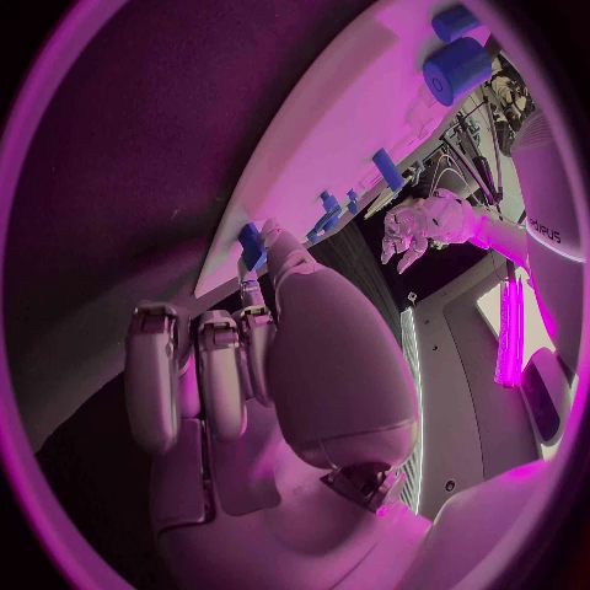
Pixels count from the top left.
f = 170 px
Tell me: point <212, 290> or point <296, 137>, which is nearer the camera? Answer: point <296, 137>
Which is further off, point <407, 299> or point <208, 192>? Answer: point <407, 299>
Could you work out the distance between point <296, 137> and point <432, 337> (cm)? Answer: approx. 249.2 centimeters
Compare the depth of point <146, 288> and point <432, 337>. Which is farther? Answer: point <432, 337>
Distance, point <146, 288> to point <407, 299> (cm)? Answer: approx. 312.2 centimeters
I want to know how far point <178, 228> is from the camera. I need it in cm. Answer: approx. 8.0 centimeters
How far apart, point to point, are point <212, 290> and point <208, 192> (cm)? Answer: approx. 13.6 centimeters
